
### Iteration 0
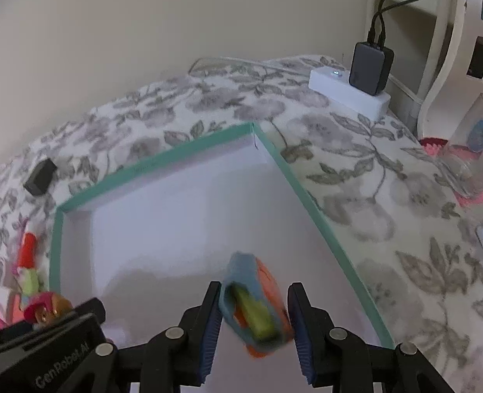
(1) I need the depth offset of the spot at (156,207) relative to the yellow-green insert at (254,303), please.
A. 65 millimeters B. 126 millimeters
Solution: B
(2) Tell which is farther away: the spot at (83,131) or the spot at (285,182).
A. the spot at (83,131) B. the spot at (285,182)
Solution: A
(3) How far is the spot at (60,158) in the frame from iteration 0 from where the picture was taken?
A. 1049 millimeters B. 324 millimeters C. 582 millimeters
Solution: B
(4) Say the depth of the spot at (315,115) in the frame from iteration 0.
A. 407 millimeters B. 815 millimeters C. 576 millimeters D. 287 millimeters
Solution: D

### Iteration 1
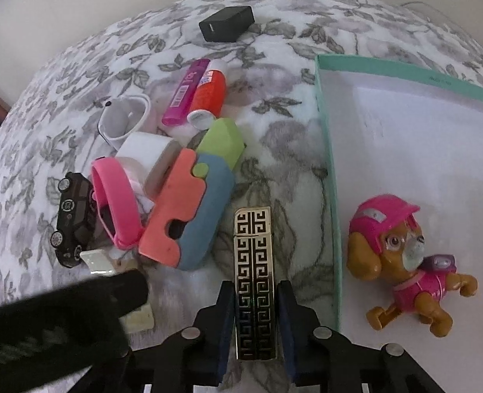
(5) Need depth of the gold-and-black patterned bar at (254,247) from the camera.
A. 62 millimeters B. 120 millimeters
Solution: B
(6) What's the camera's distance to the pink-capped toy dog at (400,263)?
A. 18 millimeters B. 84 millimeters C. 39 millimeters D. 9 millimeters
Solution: B
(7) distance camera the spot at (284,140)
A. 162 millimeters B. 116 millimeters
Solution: A

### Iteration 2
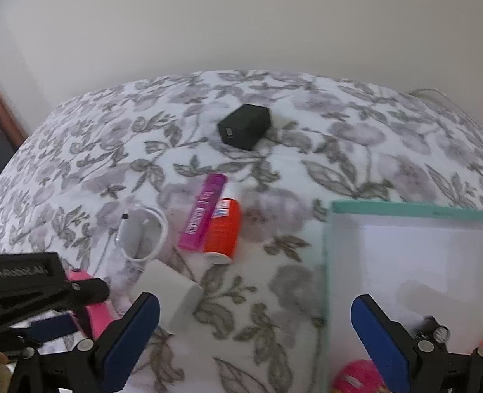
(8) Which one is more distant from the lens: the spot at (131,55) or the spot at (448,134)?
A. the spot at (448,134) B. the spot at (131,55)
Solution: B
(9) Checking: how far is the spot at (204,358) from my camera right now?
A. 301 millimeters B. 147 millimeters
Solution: B
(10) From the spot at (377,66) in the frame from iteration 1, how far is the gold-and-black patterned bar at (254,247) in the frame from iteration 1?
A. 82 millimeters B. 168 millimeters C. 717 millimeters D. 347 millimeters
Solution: B

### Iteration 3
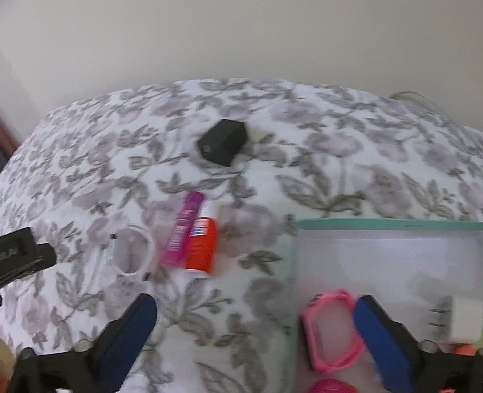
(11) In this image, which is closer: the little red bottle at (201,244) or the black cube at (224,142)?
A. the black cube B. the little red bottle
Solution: B
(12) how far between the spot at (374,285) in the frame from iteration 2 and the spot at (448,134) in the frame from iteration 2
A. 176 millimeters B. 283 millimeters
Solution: B
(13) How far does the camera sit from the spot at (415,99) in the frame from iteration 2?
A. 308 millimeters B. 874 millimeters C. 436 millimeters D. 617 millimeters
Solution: A
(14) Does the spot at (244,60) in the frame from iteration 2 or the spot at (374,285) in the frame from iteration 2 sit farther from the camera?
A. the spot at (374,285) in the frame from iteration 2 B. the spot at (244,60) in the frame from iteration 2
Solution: B
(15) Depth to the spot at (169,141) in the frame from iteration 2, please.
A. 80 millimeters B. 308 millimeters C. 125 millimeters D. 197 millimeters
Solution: B
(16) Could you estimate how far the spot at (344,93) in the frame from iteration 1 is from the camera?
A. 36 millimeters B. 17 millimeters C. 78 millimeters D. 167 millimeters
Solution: D
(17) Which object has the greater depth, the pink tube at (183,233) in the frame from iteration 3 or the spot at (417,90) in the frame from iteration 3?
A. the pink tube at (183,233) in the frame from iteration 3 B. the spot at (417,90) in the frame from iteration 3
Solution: B
